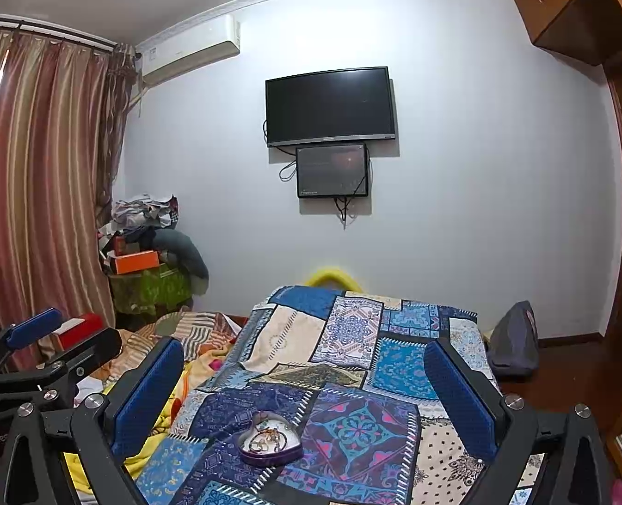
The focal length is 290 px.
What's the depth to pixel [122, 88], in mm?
I'd say 1684 millimetres.
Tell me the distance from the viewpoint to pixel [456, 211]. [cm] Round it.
The camera is 144 centimetres from pixel [456, 211].
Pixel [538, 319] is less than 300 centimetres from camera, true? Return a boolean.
true
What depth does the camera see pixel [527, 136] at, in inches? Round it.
I'd estimate 48 inches.
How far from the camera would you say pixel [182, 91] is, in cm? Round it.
173 centimetres.
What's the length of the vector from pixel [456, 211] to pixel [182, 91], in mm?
Estimated: 2036 millimetres.
